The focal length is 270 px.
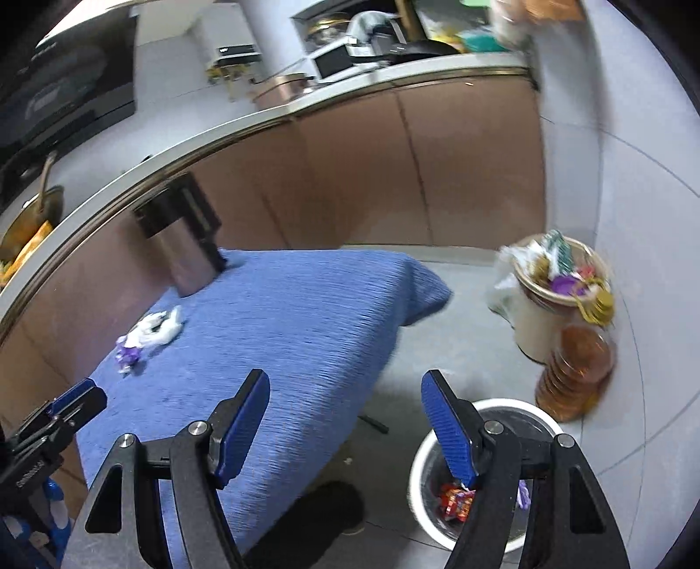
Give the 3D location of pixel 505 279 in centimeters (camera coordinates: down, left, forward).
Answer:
(-7.1, -47.3, 69.4)

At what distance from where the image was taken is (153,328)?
473 mm

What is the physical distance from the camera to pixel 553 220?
0.612m

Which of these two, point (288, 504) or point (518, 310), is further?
point (518, 310)

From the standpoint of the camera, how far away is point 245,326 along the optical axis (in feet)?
1.216

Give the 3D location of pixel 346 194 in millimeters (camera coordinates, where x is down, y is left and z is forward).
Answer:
(-458, -6, 1070)

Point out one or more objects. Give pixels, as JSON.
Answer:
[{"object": "trash", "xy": [151, 333]}, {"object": "bin", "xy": [433, 444]}]

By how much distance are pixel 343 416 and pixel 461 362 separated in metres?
0.584

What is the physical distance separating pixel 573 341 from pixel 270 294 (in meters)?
0.593

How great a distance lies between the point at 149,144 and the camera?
2.823ft

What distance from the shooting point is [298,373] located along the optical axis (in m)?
0.270

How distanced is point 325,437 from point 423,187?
90.4 centimetres

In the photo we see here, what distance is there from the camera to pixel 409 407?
677 millimetres

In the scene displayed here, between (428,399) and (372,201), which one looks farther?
(372,201)

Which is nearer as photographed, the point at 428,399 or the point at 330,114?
the point at 428,399

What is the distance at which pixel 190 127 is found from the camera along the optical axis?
3.318 feet

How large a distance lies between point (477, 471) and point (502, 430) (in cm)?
1.9

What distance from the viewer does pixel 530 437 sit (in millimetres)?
332
